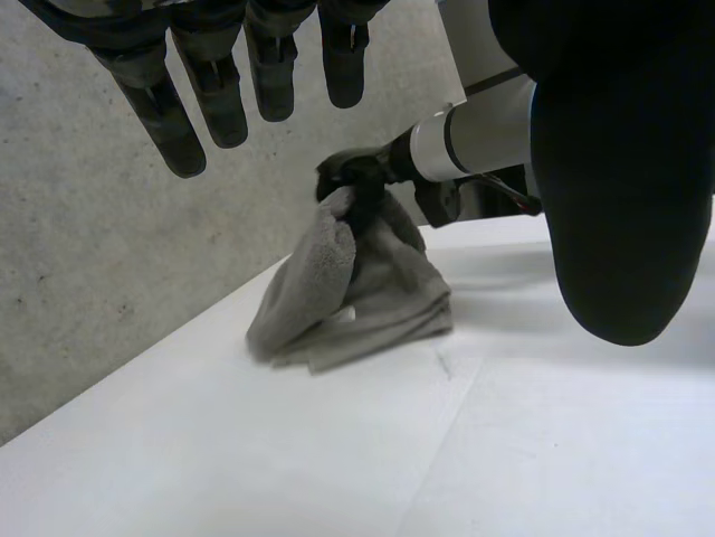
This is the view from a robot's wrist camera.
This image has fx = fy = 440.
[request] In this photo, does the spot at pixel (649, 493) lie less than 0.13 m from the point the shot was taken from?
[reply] Nope.
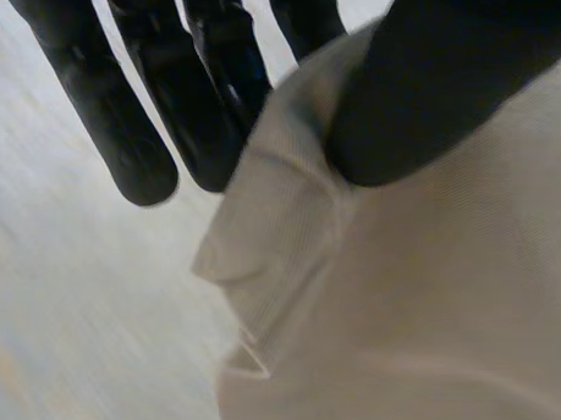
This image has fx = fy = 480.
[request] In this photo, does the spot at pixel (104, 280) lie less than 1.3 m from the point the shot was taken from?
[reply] Yep.
